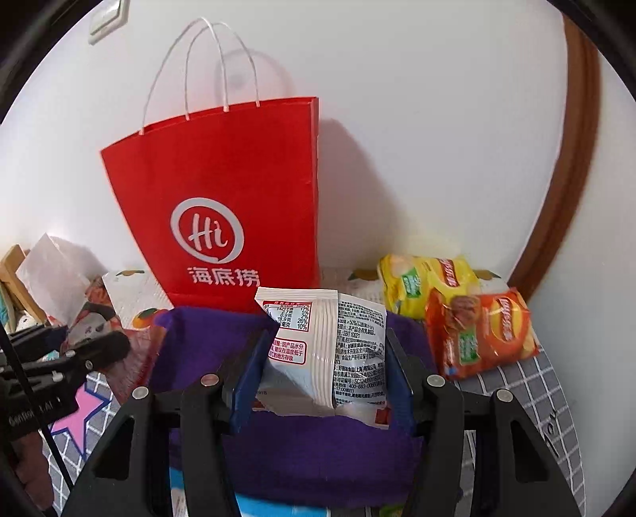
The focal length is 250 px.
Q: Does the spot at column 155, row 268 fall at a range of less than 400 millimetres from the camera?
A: yes
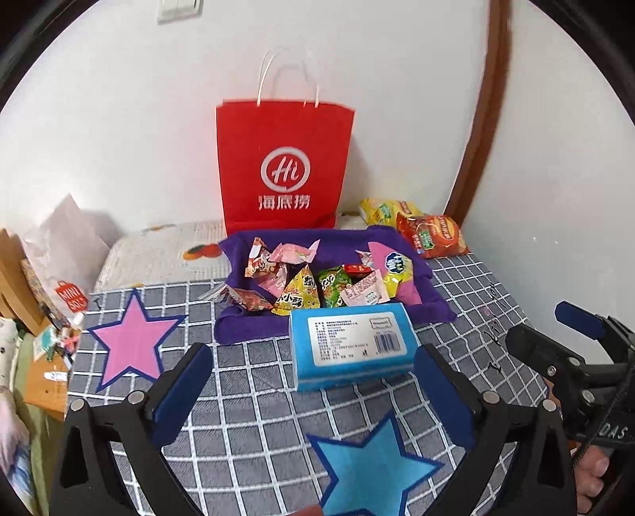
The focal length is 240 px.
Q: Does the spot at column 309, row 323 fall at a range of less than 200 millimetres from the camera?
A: no
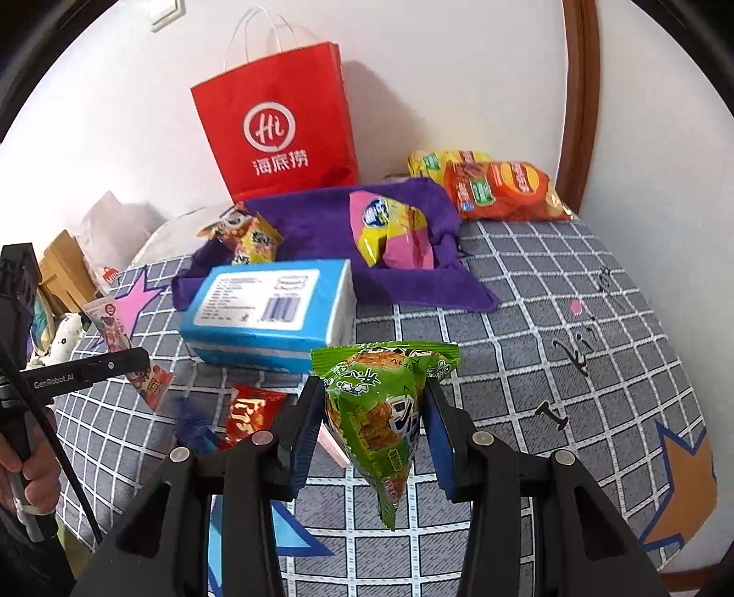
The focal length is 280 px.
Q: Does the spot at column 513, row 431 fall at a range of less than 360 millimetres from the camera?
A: yes
